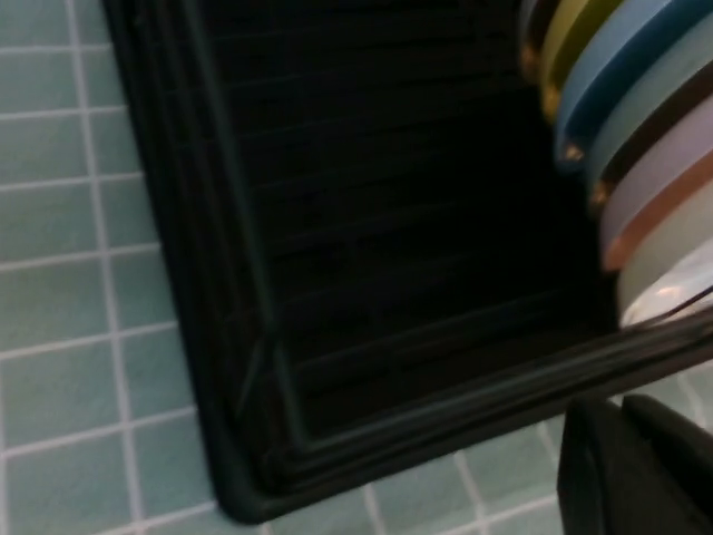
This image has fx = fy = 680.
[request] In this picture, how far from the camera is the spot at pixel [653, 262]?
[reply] About 29.1 centimeters
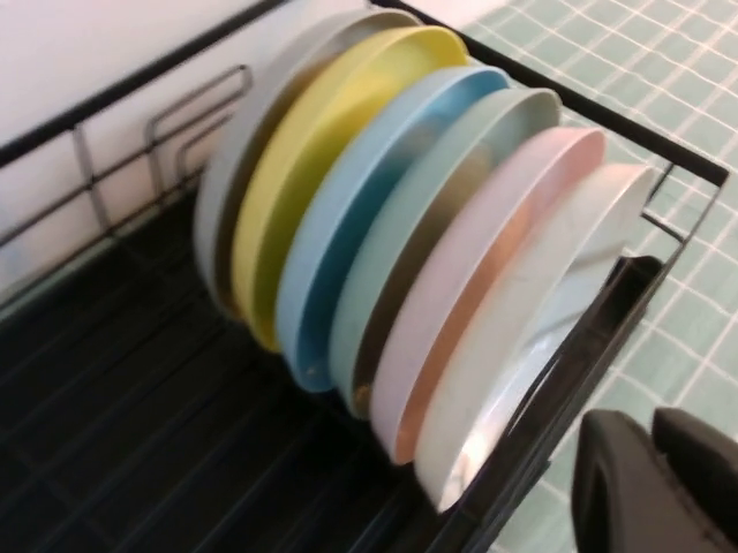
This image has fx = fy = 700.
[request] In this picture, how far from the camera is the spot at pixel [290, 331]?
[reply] About 32.7 centimeters
